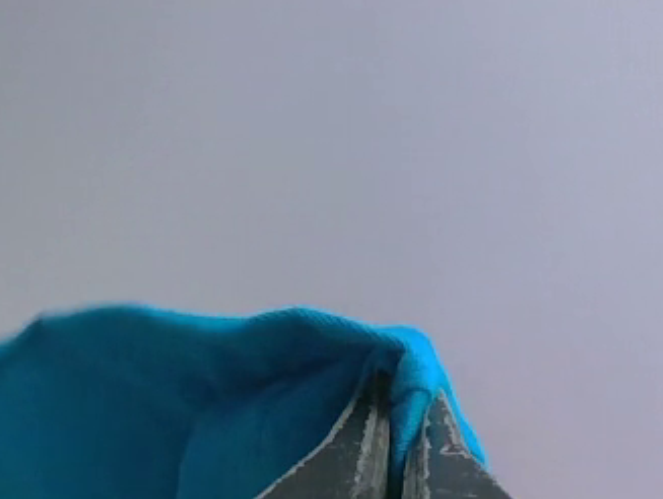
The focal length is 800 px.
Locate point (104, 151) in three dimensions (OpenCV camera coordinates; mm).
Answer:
(-196, -85, 737)

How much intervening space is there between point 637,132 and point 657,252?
0.137 m

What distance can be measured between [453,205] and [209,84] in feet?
0.802

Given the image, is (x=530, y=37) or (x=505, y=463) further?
(x=505, y=463)

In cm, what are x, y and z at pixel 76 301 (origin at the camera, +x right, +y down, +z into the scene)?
(-24.6, 5.2, 81.3)

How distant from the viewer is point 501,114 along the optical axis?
71.2 cm

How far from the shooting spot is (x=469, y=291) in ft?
2.636

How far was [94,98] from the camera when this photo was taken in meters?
0.713

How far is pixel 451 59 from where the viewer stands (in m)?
0.690

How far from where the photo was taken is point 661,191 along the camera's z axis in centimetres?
74.4

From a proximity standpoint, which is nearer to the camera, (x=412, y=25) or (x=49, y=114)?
(x=412, y=25)

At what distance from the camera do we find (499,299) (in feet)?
2.654

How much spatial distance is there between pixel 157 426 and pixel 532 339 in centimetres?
68.7

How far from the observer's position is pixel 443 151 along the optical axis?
0.731 m

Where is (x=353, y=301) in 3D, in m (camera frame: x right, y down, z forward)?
(0.024, 0.053, 0.811)

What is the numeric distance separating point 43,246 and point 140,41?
222 mm

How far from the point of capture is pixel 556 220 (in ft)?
2.503

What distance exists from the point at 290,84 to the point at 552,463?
1.794ft

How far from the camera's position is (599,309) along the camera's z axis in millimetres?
813

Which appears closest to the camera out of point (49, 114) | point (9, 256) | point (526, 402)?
point (49, 114)

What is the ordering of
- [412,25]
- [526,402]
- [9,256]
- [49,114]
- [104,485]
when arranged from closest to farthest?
[104,485], [412,25], [49,114], [9,256], [526,402]

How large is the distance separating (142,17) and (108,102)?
3.19 inches

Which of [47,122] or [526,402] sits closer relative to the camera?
[47,122]
